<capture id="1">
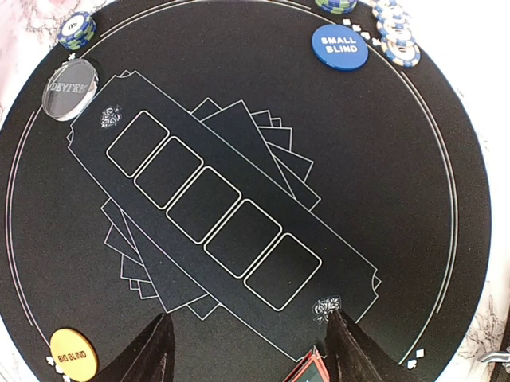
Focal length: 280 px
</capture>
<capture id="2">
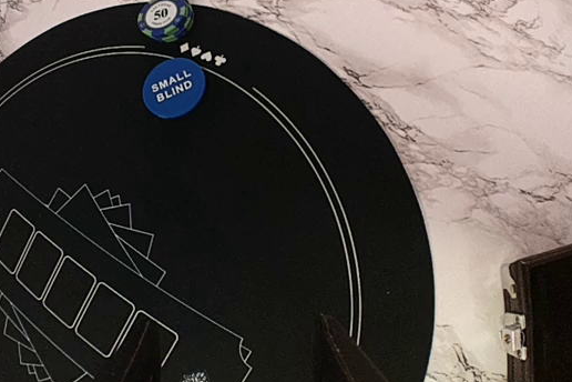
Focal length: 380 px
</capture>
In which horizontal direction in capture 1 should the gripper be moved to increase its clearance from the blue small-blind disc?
Left
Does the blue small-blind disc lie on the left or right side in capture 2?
Left
